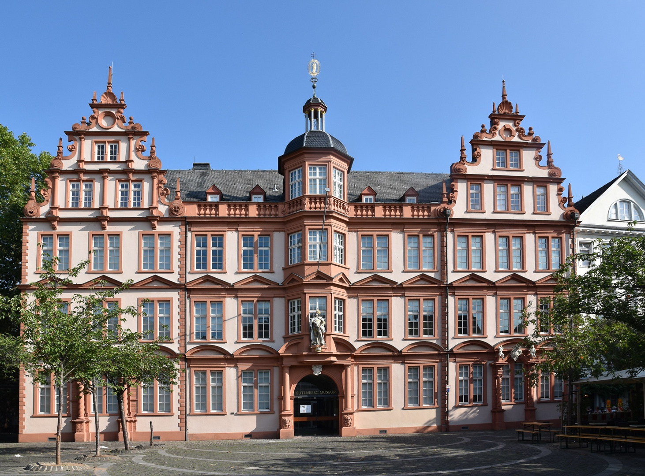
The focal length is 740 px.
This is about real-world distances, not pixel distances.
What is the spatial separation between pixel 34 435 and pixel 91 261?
972 centimetres

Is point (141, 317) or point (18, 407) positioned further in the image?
point (18, 407)

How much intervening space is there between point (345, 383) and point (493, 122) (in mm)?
17962

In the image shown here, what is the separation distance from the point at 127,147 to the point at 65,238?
603 centimetres

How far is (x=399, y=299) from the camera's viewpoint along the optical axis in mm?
41750

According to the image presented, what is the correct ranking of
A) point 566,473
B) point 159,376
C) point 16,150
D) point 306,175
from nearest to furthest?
point 566,473 → point 159,376 → point 306,175 → point 16,150

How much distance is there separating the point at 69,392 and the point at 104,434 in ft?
9.66

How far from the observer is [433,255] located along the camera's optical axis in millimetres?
42406

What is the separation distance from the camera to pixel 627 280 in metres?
24.4

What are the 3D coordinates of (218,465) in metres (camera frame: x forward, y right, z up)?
(27.05, -3.78, -8.27)

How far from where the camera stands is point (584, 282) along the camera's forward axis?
25.2 metres

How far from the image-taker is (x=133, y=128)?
137ft

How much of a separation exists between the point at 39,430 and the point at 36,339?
46.5ft

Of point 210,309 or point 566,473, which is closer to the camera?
point 566,473

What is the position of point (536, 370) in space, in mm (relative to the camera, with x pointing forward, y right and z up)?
(37375, 10766, -6686)

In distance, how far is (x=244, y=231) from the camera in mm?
41312

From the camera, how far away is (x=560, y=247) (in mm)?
43875

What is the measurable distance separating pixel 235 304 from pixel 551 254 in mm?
18655

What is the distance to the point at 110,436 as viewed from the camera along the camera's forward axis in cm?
3906

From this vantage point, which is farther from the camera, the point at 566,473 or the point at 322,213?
the point at 322,213

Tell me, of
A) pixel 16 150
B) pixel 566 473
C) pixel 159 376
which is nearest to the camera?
pixel 566 473

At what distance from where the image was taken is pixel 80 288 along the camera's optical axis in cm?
4003

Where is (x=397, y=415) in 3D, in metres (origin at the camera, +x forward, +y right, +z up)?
(40.69, 4.09, -9.72)
